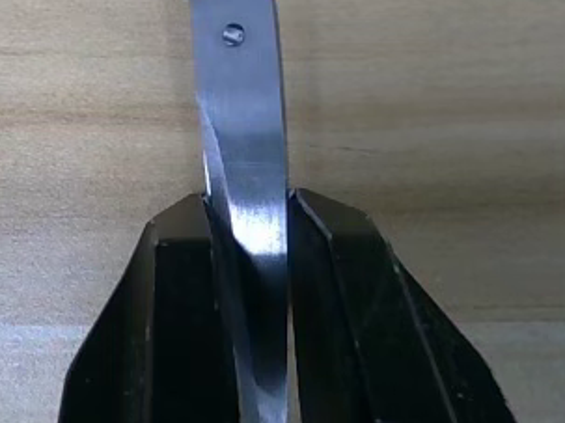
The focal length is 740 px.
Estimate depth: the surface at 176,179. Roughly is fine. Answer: Roughly 11cm
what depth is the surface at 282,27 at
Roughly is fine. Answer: Roughly 12cm
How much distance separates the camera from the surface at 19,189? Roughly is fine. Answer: Roughly 11cm
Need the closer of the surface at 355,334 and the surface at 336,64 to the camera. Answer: The surface at 355,334
